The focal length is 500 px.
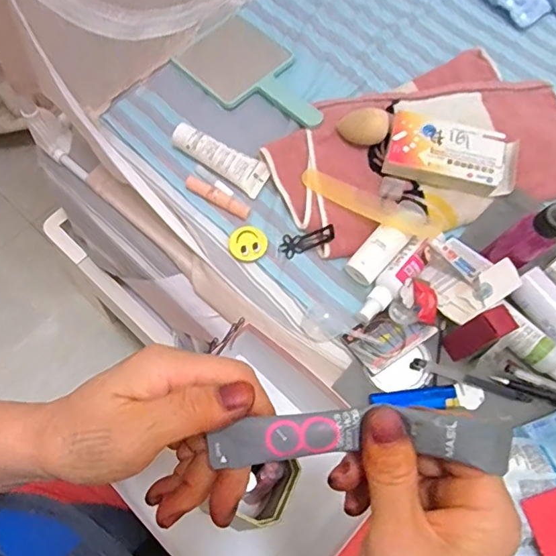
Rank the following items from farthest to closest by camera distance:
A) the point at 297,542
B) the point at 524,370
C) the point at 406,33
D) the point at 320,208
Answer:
the point at 406,33
the point at 320,208
the point at 524,370
the point at 297,542

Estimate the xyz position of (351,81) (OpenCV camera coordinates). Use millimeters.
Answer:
(90, -247, 683)

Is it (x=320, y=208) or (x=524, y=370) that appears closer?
(x=524, y=370)

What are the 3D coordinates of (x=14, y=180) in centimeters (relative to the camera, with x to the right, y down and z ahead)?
(-59.7, -22.0, 110.3)

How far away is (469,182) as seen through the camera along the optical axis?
59.2 centimetres

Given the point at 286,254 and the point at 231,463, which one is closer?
the point at 231,463

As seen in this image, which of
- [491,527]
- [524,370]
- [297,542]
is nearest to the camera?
[491,527]

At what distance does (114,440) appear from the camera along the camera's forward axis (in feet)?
0.680

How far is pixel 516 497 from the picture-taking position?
462 mm

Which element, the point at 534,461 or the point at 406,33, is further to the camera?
the point at 406,33

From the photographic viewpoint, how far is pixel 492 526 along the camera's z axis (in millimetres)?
217

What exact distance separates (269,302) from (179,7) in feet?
1.370

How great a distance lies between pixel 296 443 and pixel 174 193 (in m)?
0.427

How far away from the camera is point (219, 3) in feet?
2.437

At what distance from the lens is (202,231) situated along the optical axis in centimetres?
58.4

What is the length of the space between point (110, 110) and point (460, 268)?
458 mm

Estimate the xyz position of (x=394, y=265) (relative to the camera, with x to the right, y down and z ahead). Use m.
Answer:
(0.122, -0.012, 0.563)

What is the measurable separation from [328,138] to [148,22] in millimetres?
273

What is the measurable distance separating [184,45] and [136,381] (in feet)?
2.017

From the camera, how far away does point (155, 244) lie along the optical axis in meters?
0.589

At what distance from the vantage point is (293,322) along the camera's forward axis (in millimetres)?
549

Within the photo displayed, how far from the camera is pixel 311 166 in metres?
0.610

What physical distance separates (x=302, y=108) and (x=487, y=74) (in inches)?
9.30
